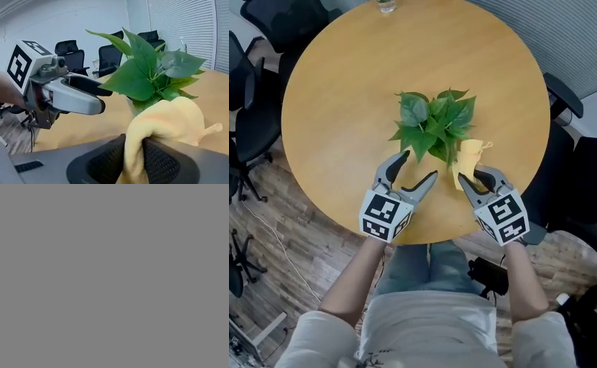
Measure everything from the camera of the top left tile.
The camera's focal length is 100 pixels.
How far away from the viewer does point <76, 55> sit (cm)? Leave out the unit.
141
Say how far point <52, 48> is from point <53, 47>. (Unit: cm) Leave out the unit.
4
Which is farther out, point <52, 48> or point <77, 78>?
point <52, 48>
